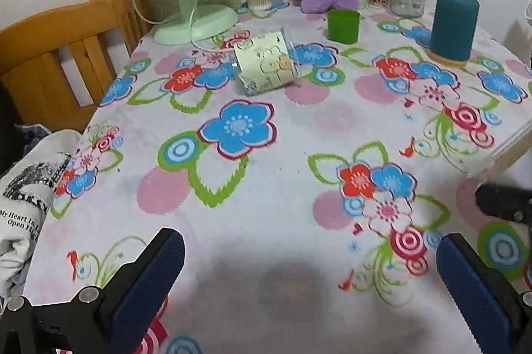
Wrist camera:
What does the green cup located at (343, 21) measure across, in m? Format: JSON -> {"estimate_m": 0.049}
